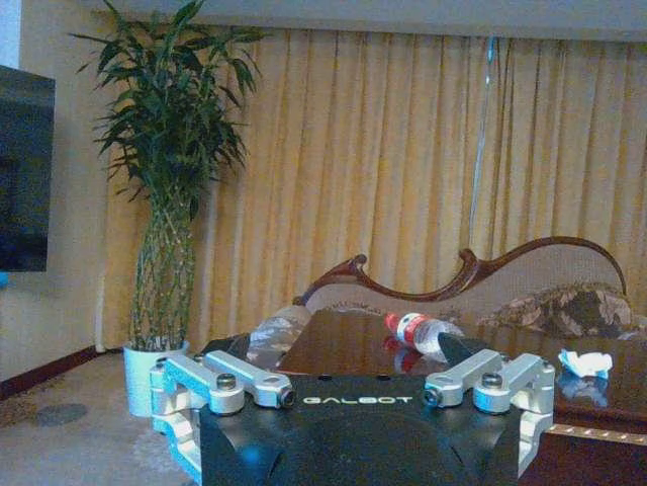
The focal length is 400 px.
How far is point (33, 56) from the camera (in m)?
2.078
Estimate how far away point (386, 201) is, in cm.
260.4
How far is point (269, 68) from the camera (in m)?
2.645
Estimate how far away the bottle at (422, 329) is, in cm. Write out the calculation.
Physical size ≈ 5.9 cm
Edges: (416, 348), (427, 316)
Apparent size = √((427 - 416)² + (348 - 316)²) = 34 px
Depth = focal length × physical size / apparent size = 400 × 5.9 / 34 = 69.4 cm
